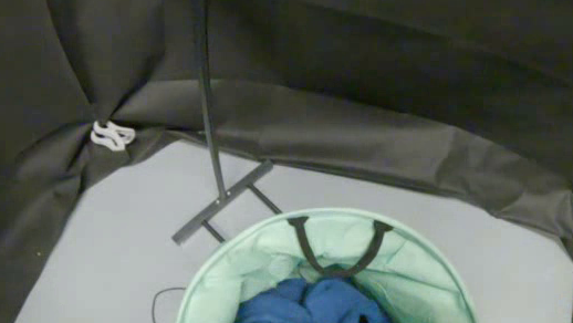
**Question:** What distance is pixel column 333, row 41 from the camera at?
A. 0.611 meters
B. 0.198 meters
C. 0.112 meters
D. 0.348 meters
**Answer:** A.

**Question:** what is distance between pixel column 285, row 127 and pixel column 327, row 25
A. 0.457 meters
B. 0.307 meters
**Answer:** B.

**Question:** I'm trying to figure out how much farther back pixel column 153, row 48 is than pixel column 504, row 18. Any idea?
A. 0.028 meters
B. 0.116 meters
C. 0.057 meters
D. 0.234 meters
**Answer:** D.

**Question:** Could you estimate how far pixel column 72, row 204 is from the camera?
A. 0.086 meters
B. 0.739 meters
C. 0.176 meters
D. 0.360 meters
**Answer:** B.

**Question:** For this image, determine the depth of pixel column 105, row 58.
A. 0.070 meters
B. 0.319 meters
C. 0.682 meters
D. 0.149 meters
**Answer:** C.

